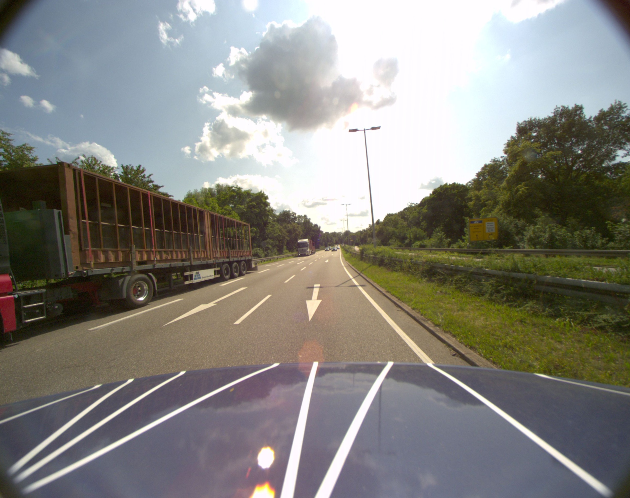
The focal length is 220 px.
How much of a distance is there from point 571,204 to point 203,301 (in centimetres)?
3981

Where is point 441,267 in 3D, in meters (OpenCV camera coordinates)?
(4.02, 0.50, 7.11)

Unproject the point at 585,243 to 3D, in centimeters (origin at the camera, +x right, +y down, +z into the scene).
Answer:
(1906, -60, 1564)

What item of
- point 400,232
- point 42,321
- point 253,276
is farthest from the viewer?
point 400,232

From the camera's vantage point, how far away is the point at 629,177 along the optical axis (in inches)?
1346

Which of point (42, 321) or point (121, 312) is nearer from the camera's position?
point (42, 321)

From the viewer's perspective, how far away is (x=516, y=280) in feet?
14.6

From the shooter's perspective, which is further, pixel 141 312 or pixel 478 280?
pixel 141 312

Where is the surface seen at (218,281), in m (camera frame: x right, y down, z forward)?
(-5.97, 1.87, 13.58)

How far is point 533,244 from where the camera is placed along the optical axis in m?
18.4

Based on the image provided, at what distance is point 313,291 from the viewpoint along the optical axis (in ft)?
28.2

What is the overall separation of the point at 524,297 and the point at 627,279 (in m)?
1.25

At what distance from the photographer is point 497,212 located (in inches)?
1068

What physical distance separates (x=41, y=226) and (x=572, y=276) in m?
10.7

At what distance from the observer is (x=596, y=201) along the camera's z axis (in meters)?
22.2

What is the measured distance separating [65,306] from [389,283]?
10.0 m

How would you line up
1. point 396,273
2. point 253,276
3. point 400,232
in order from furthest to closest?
point 400,232 > point 253,276 > point 396,273

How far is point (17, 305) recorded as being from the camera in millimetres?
4293

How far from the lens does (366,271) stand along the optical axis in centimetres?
1310

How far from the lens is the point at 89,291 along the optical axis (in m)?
6.30

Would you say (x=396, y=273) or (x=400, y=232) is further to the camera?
(x=400, y=232)

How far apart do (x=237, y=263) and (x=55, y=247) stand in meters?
10.8

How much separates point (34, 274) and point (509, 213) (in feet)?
116
